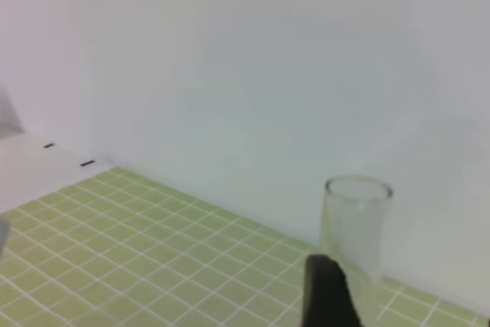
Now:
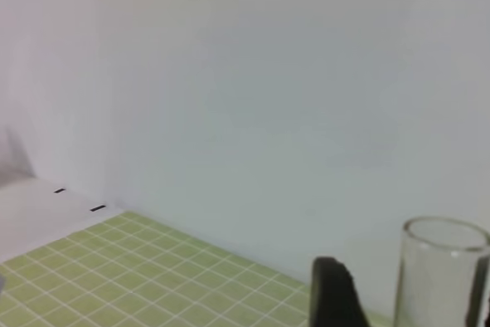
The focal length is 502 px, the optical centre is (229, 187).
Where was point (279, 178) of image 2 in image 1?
[264, 134]
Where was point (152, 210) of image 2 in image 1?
[140, 165]
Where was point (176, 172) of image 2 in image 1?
[163, 128]
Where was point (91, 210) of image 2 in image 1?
[81, 165]
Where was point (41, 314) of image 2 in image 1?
[34, 263]
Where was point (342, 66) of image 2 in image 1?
[325, 25]
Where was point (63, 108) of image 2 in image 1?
[50, 63]
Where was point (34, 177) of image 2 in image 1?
[23, 132]
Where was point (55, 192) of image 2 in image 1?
[44, 147]
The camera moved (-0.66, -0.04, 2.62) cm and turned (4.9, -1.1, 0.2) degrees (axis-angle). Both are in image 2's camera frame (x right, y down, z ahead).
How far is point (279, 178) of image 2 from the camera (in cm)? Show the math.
In image 1: (264, 134)
Lens distortion: small
With the camera's turn undone = (264, 134) rotated by (-4.9, 1.1, -0.2) degrees = (273, 177)
Shift in x = 273 - 279 = -6 px, too small to triangulate
Depth by eye ≈ 74.1 cm
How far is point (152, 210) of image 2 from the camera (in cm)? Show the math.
In image 1: (140, 165)
Lens distortion: small
With the camera's turn undone = (140, 165) rotated by (-4.9, 1.1, -0.2) degrees = (150, 208)
Shift in x = 150 - 152 = -2 px, too small to triangulate
Depth by eye ≈ 96.8 cm
